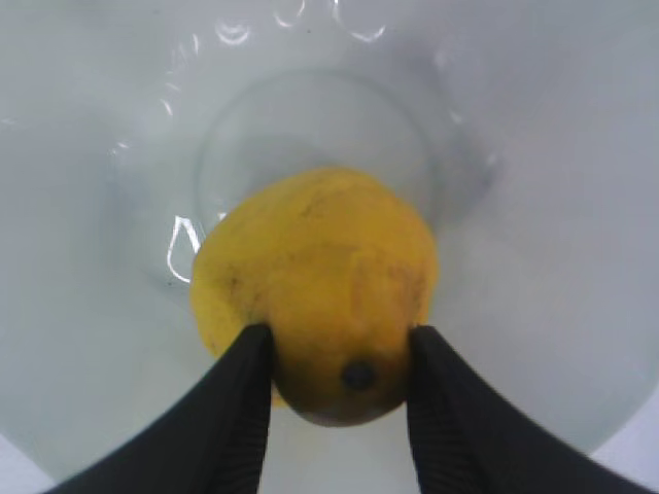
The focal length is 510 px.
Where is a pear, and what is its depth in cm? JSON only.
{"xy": [318, 292], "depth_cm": 10.7}
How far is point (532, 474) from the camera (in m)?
0.064
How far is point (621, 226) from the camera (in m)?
0.152
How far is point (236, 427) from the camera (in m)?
0.083
